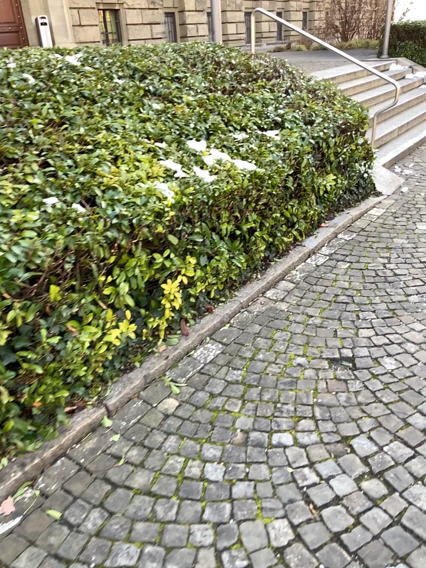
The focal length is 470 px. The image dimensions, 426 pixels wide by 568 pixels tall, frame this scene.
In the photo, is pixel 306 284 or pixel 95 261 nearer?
pixel 95 261

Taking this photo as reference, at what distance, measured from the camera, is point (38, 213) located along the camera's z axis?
2072 millimetres

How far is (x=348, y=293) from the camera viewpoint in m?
3.16

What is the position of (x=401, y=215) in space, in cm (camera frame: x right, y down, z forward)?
(174, -58, 431)

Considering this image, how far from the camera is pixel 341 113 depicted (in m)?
4.47

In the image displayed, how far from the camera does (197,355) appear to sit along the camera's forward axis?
2605 mm

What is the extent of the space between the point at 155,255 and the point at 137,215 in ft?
0.78

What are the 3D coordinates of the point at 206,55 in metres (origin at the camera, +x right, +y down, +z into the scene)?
(-0.05, -2.12, 4.47)

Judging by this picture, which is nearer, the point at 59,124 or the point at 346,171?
the point at 59,124

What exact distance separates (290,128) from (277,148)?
1.23ft

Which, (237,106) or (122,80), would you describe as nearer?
(122,80)

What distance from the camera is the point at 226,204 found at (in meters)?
3.00

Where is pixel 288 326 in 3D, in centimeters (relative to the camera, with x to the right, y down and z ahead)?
(46, 29, 284)

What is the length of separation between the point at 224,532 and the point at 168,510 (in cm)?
23

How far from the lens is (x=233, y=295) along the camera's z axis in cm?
314

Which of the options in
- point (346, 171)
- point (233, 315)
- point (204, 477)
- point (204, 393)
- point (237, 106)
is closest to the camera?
point (204, 477)

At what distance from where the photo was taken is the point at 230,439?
2.04m

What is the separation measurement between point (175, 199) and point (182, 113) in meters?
1.01

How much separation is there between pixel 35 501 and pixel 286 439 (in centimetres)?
104

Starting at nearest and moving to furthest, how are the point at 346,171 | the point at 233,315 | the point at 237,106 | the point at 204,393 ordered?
1. the point at 204,393
2. the point at 233,315
3. the point at 237,106
4. the point at 346,171

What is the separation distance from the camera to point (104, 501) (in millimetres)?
1795

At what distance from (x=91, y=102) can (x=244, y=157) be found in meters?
1.06

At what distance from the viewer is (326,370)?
243 cm
